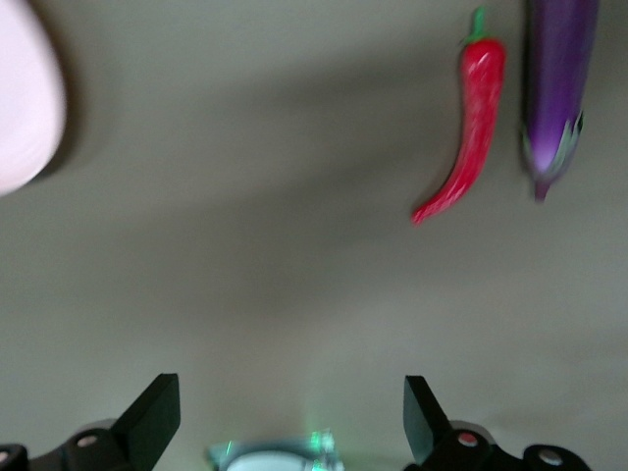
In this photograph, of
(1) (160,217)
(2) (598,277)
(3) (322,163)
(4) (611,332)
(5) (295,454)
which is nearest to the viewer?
(3) (322,163)

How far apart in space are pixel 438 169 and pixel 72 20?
305 mm

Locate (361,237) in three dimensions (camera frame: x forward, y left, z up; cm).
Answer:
(37.2, -4.3, 0.2)

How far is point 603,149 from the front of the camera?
1.073 feet

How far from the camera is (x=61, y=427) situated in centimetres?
53.6

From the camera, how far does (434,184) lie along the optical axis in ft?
1.124

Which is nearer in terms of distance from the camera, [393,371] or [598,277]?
[598,277]

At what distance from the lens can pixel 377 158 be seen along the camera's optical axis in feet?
1.079

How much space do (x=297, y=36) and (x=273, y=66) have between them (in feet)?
0.091

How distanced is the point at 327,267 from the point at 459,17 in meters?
0.242

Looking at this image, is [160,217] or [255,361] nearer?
[160,217]

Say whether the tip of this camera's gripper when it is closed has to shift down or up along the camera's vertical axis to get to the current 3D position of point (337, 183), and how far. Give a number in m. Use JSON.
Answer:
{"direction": "up", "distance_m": 0.112}

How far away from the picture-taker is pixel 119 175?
13.13 inches

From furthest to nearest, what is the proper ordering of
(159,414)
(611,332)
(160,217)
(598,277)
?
(611,332), (598,277), (160,217), (159,414)

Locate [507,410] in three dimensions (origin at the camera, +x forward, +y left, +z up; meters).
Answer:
(0.527, -0.267, -0.239)

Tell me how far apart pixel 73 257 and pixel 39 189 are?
0.075 meters

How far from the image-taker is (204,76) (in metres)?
0.292

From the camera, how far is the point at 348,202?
1.153 feet

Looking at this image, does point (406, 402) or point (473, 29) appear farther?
point (473, 29)

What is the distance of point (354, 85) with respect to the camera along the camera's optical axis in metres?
0.297

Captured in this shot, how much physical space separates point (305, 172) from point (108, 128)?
0.167 m

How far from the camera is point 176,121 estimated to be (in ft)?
1.016

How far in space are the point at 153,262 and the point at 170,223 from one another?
2.07 inches

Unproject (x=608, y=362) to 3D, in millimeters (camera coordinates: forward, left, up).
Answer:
(476, -368, -155)

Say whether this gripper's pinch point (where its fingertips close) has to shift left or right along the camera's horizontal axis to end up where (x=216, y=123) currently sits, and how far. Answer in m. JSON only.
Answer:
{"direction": "left", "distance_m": 0.072}

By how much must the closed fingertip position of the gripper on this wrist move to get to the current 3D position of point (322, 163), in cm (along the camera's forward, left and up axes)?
(16.7, -1.5, 12.9)

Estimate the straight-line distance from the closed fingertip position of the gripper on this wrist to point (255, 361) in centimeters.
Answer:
32.0
